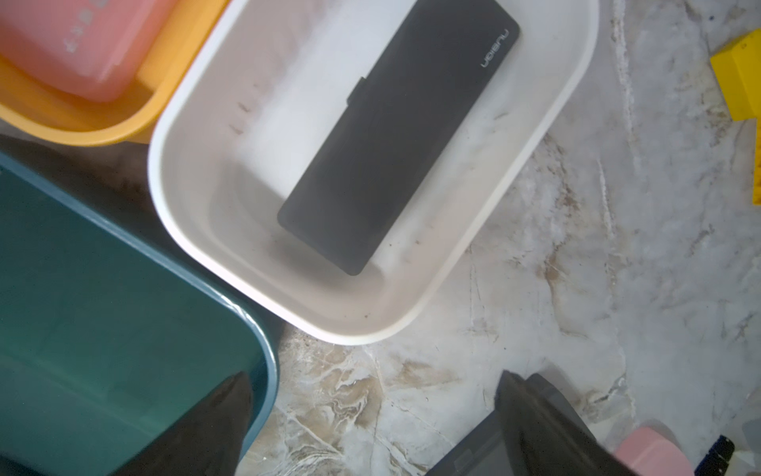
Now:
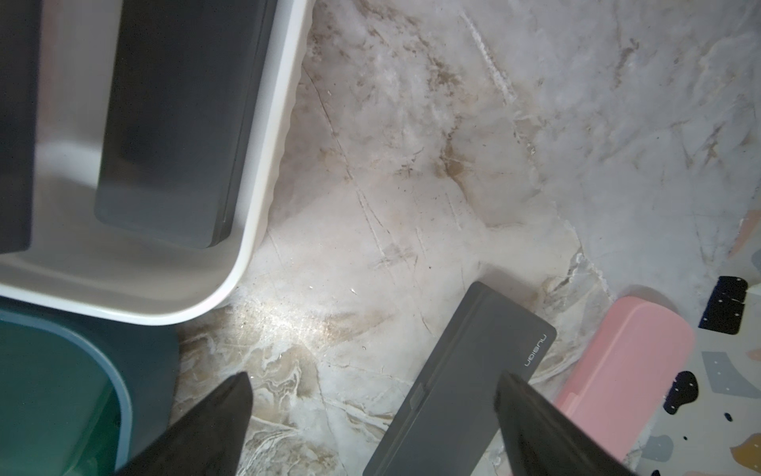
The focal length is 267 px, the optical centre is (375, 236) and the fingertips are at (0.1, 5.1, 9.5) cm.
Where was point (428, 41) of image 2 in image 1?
[566, 169]
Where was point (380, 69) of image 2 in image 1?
[524, 176]
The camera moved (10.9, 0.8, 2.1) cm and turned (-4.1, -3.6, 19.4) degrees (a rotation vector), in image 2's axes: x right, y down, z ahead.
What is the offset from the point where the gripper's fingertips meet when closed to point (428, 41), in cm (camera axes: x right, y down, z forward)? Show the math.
Same point in image 1: (566, 169)
Lens distortion: small
Without the rotation = (566, 169) rotated by (4.1, 3.6, -19.4) degrees = (559, 77)
Parallax in x = 559 − 428 = 131 px
Pixels from centre = 559 − 375 = 184 px
Depth = (focal length × move right − pixels from centre × move ahead) ÷ parallax = (267 × 10.9 − 184 × 2.1) ÷ 131 = (2910.3 − 386.4) ÷ 131 = 2523.9 ÷ 131 = 19.3 cm
Right of the camera ≈ 3.8 cm
Down from the camera ≈ -13.2 cm
Offset = (right, down, depth) − fingertips = (3.8, -13.2, 19.3) − (0.1, 5.1, 9.5) = (3.7, -18.3, 9.8) cm
Between the fingers? no
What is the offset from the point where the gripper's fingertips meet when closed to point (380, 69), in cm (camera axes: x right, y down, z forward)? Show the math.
Same point in image 1: (524, 176)
Lens distortion: small
Without the rotation = (524, 176) rotated by (4.1, 3.6, -19.4) degrees = (517, 101)
Parallax in x = 517 − 380 = 137 px
Pixels from centre = 517 − 375 = 142 px
Depth = (focal length × move right − pixels from centre × move ahead) ÷ parallax = (267 × 10.9 − 142 × 2.1) ÷ 137 = (2910.3 − 298.2) ÷ 137 = 2612.1 ÷ 137 = 19.1 cm
Right of the camera ≈ 0.4 cm
Down from the camera ≈ -11.1 cm
Offset = (right, down, depth) − fingertips = (0.4, -11.1, 19.1) − (0.1, 5.1, 9.5) = (0.3, -16.2, 9.6) cm
Between the fingers? no
